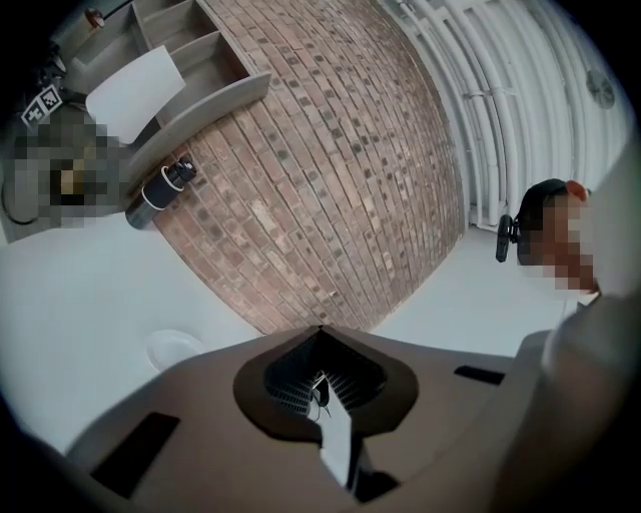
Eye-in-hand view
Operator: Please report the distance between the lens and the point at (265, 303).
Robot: The camera is 61.2 cm from the point at (265, 303).
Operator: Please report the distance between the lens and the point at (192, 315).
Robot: The camera is 35.4 cm from the point at (192, 315).
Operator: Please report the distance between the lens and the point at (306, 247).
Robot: The camera is 60.3 cm from the point at (306, 247).
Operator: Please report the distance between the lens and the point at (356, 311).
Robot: The camera is 83.8 cm from the point at (356, 311).
